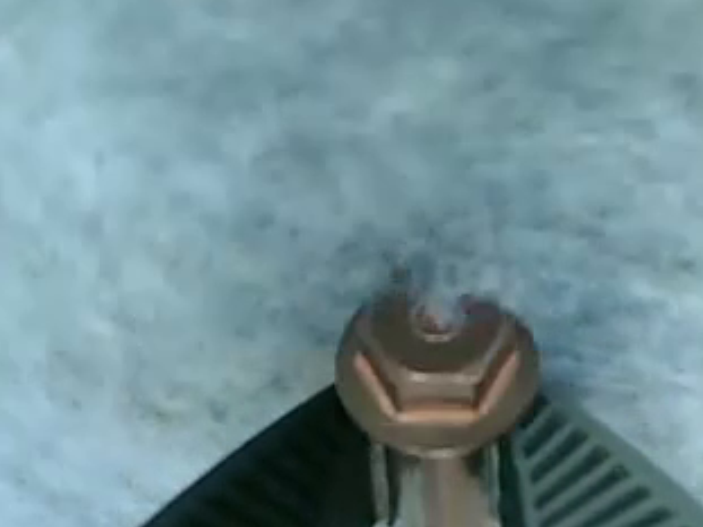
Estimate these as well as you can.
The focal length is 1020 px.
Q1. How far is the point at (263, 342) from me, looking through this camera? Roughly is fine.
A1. Depth: 12cm.

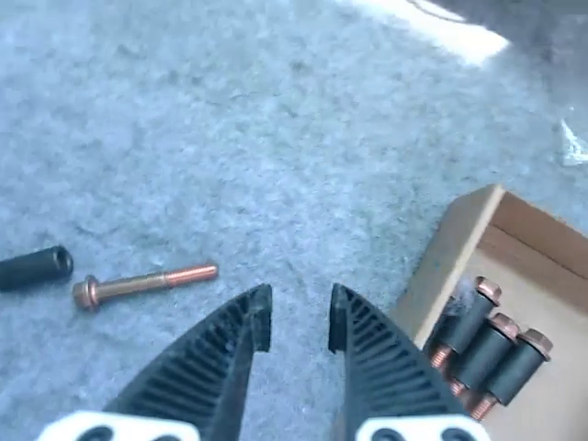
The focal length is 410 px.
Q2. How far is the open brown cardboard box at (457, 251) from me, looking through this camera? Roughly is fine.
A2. Depth: 20cm.

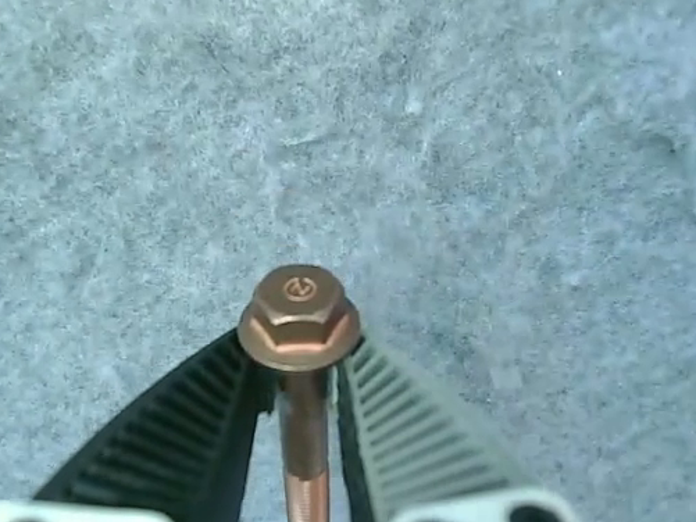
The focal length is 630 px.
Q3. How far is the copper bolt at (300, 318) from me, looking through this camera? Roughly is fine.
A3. Depth: 10cm.

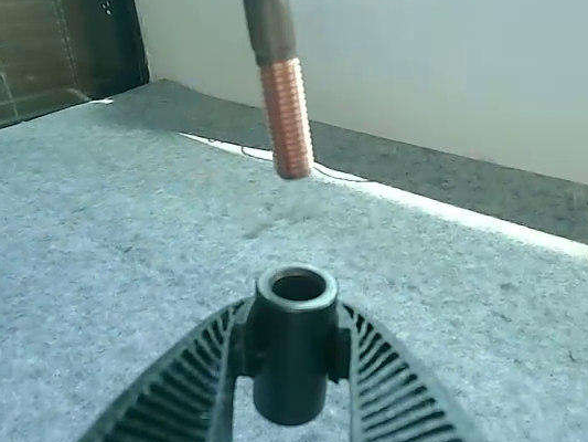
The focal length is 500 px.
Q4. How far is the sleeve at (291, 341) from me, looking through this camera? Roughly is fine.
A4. Depth: 11cm.

